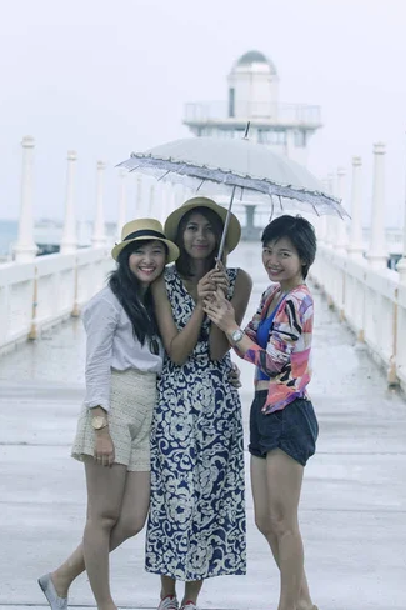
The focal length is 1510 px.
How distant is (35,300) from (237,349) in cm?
1378

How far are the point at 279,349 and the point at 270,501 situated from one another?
59cm

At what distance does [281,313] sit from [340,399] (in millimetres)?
8279

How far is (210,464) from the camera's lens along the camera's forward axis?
5881mm

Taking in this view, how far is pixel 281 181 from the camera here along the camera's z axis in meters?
5.75

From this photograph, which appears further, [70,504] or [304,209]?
[70,504]

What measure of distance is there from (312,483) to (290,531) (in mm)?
3704

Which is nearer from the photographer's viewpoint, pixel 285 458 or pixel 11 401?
pixel 285 458

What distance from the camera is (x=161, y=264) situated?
5868 millimetres

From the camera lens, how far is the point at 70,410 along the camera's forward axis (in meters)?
12.7

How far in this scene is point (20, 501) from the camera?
28.0ft

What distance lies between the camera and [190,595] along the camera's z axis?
5.98 metres

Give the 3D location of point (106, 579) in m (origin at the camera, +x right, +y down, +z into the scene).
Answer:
(-0.38, 1.07, 5.89)

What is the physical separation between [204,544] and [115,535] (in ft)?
1.14

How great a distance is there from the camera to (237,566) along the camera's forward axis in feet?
19.4

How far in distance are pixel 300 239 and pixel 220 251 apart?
313mm

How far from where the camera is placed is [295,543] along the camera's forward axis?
583cm

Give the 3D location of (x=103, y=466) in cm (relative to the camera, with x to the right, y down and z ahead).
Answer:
(-38, 62, 578)

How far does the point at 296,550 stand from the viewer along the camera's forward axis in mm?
5832

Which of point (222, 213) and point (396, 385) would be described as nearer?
point (222, 213)

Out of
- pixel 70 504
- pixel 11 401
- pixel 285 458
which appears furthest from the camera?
pixel 11 401

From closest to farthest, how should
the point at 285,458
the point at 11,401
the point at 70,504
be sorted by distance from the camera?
the point at 285,458 < the point at 70,504 < the point at 11,401

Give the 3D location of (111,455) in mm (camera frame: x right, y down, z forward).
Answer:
(-345, 569, 5716)
